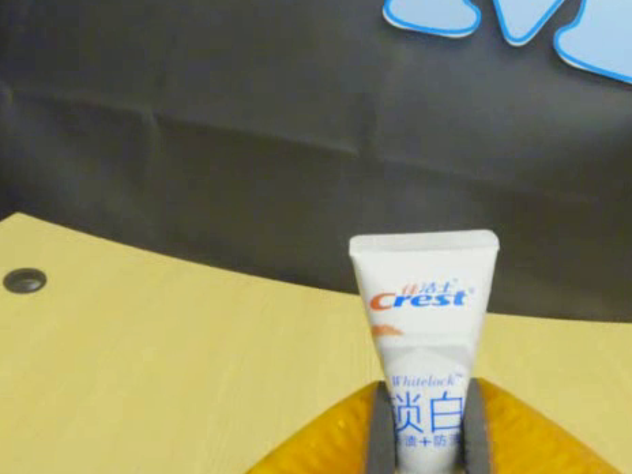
- The surface at 343,289 vs the white toothpaste tube at 425,308: is the first one farther from the camera? Answer in JSON.
- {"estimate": true}
- Estimate the real-world distance between the white toothpaste tube at 425,308 and the surface at 281,427. Answer in centimeters. Answer in JSON.
- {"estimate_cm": 28.9}
- How far back from the lens is the surface at 416,86? Answer in centimeters. Answer in JSON.
- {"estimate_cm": 44.3}
- Let me know the depth of the surface at 239,270. Answer in centimeters. Answer in JSON.
- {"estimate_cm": 58.8}
